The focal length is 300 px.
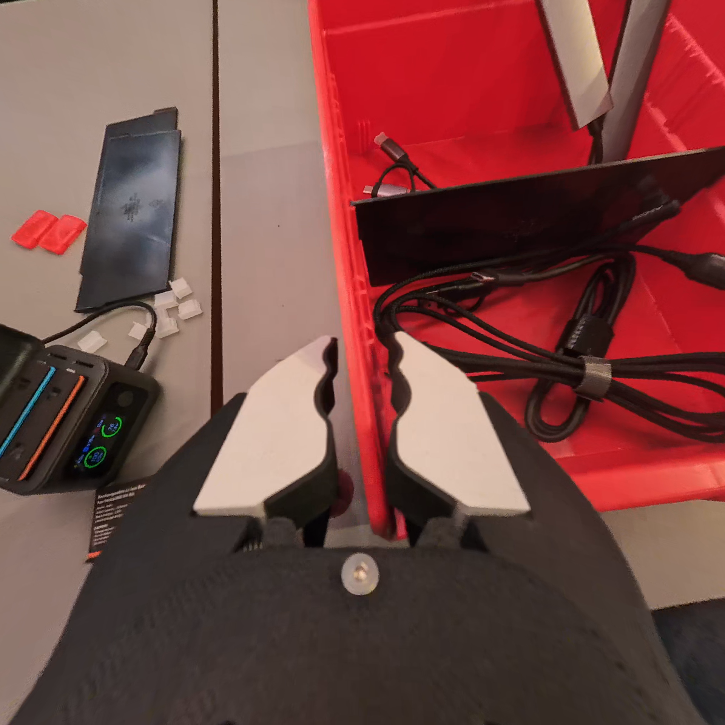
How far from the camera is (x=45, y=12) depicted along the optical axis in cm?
38.8

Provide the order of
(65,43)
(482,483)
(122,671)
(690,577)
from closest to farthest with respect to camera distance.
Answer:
1. (122,671)
2. (482,483)
3. (690,577)
4. (65,43)

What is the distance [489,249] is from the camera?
0.619 feet

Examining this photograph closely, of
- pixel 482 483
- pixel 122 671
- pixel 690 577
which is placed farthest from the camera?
pixel 690 577

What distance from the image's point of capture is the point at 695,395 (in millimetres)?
178

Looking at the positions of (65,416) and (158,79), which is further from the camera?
(158,79)

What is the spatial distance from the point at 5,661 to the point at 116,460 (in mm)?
114

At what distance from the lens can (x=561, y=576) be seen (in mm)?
52

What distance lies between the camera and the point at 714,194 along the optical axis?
16.2cm

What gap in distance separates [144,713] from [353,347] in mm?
84

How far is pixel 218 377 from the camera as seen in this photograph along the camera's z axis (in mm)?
219

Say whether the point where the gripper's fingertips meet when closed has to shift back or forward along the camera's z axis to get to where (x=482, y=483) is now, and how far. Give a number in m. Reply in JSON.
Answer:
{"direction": "back", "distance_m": 0.076}

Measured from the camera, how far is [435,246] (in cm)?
17.9

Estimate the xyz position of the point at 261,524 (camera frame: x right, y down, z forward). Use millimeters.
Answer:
(-21, 33, 62)

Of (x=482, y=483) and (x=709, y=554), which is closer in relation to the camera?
(x=482, y=483)

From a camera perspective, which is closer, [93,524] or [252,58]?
[93,524]

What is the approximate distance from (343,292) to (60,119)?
440 millimetres

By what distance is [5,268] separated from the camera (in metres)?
0.259

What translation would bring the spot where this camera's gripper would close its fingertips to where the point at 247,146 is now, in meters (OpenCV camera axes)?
(-0.105, -0.186, 0.134)

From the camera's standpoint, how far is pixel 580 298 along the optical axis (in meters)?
0.191

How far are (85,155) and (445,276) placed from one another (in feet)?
1.219

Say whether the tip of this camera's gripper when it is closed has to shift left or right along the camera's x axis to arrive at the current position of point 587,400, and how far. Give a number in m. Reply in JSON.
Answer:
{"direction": "right", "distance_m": 0.123}

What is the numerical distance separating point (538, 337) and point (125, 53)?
537 mm

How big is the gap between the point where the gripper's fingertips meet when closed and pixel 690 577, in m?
0.204

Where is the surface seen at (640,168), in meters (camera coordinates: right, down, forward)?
(0.134, -0.093, 0.146)

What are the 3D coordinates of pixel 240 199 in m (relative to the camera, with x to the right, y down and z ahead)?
(-0.103, -0.137, 0.256)
